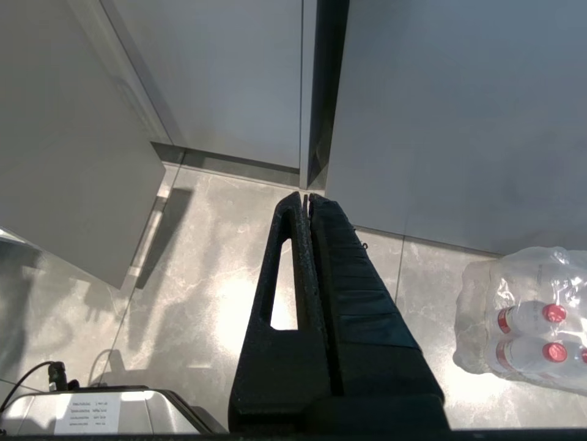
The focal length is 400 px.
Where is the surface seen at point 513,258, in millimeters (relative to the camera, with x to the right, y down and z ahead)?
(431, 74, 779)

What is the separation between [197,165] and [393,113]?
0.555 m

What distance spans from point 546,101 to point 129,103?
2.297 ft

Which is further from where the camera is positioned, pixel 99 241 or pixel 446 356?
pixel 446 356

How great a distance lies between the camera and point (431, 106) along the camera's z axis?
1.635 feet

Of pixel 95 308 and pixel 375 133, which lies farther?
pixel 95 308

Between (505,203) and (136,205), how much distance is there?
0.686 metres

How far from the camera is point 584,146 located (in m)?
0.501

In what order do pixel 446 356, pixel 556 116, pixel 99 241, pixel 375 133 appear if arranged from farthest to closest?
pixel 446 356 > pixel 99 241 > pixel 375 133 > pixel 556 116

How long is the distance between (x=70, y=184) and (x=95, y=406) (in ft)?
1.116

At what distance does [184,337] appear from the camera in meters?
0.813

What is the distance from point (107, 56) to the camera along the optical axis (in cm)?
65.4

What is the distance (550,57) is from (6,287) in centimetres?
106.3

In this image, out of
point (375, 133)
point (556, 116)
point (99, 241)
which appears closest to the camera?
point (556, 116)

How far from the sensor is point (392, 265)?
85.6 cm

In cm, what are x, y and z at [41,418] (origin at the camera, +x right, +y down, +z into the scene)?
(-38.8, 30.4, 57.0)

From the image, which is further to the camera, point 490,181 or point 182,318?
point 182,318

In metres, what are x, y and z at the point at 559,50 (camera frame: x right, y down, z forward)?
(0.263, -0.168, 0.393)

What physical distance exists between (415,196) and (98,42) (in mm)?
602

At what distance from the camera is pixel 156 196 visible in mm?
881

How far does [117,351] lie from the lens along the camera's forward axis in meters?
0.803

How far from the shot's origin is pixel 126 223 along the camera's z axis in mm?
765

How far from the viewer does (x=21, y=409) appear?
0.580 m
